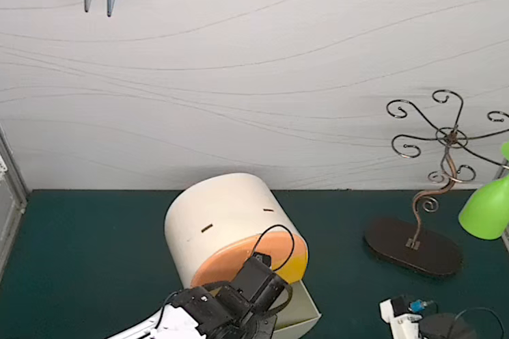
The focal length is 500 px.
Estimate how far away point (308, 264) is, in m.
0.94
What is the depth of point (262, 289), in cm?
65.4
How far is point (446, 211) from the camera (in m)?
0.97
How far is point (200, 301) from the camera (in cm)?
61.1
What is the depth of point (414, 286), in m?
1.09
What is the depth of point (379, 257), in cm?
111.4
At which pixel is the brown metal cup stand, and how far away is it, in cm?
(415, 247), 111.4 cm
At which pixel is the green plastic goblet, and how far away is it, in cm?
(484, 214), 89.4 cm
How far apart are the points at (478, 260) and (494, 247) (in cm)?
6.2
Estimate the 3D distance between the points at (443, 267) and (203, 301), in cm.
68.2
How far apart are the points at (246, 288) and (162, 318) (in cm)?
13.2
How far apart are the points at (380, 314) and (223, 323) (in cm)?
29.5
